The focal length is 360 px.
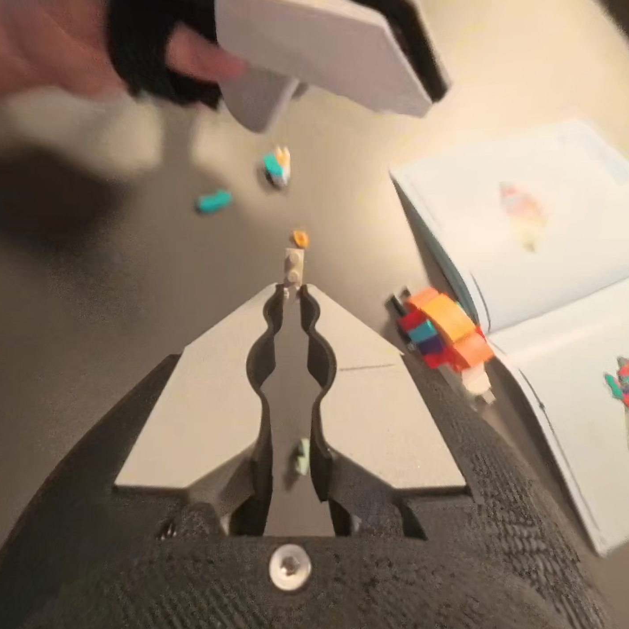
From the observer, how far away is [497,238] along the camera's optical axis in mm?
236

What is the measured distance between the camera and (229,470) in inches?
2.61

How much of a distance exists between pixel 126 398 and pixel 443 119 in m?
0.291

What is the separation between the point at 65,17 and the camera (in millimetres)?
119

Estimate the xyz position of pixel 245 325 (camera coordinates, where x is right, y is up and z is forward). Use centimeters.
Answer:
(-2.2, -0.4, 10.7)

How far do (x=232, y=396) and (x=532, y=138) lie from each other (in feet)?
1.018

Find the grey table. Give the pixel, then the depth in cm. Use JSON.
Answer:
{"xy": [52, 354], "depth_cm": 17.8}

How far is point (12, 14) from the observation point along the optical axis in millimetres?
125

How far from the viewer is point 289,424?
189mm

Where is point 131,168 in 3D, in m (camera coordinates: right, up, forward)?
(-0.117, 0.091, 0.219)

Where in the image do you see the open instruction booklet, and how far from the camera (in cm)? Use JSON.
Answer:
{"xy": [549, 244], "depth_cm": 24.0}

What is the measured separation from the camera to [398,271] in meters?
0.229

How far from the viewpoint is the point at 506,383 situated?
21.7cm

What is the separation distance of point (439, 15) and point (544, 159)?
6.18 inches

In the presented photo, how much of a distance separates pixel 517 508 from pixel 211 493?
54 mm

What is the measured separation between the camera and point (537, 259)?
0.235 m

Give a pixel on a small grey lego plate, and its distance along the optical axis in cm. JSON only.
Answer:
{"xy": [293, 266], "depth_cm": 14.7}
